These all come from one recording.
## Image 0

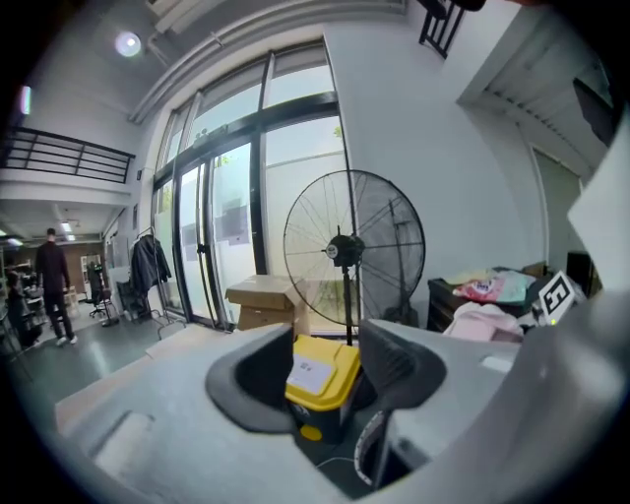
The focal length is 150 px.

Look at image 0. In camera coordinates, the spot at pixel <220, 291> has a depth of 1.63 m.
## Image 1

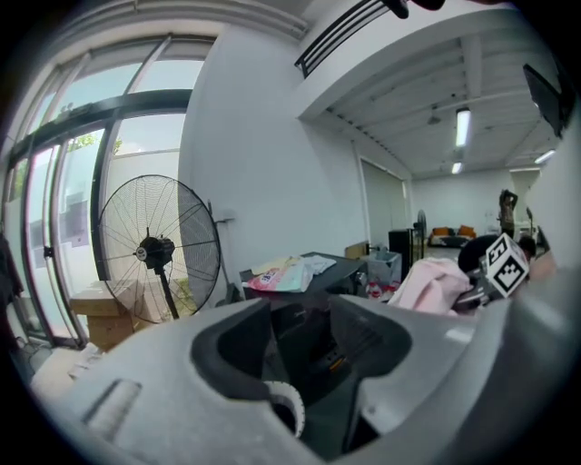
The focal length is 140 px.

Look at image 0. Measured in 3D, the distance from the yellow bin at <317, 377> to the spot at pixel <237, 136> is 2.35 m.
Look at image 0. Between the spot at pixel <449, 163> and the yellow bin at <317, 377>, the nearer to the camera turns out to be the yellow bin at <317, 377>.
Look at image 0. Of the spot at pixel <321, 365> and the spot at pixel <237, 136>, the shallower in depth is the spot at pixel <321, 365>.
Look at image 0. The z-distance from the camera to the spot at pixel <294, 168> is 1.40 m.
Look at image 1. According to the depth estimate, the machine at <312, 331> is 0.47 m from the camera.
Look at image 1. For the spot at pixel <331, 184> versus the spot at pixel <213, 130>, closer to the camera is the spot at pixel <213, 130>.
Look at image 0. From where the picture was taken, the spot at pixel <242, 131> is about 1.38 m away.
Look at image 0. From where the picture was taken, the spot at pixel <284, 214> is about 1.44 m away.
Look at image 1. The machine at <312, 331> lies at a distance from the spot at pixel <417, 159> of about 4.98 m.
